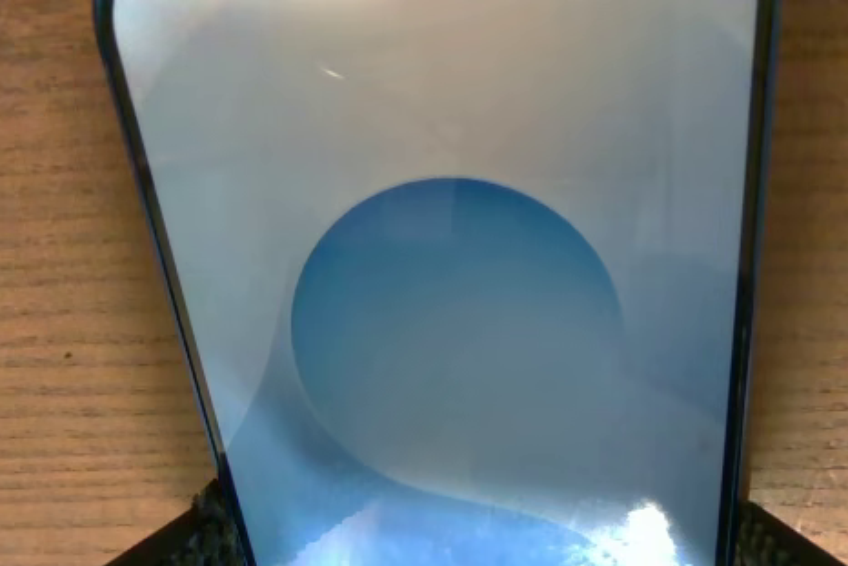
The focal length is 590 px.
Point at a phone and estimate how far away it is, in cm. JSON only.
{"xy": [450, 175], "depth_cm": 7.4}
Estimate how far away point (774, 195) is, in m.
0.077
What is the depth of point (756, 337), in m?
0.084
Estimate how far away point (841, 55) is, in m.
0.071
